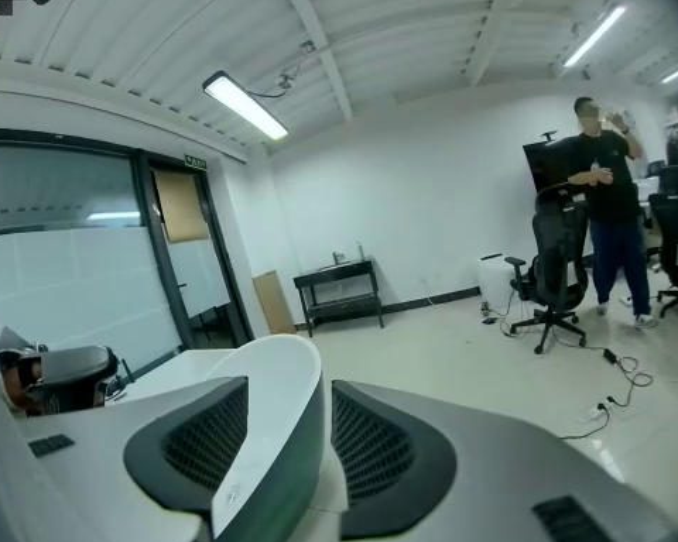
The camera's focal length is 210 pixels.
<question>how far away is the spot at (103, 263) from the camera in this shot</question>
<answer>It's roughly 1.03 metres from the lens.</answer>
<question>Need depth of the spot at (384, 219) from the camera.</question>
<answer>Estimated at 2.78 metres.</answer>
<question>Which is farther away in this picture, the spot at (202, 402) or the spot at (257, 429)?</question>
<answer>The spot at (257, 429), it's more distant.</answer>
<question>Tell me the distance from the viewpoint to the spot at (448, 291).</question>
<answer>Its depth is about 2.78 metres.</answer>
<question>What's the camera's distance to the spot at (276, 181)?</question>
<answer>Somewhere near 2.95 metres.</answer>
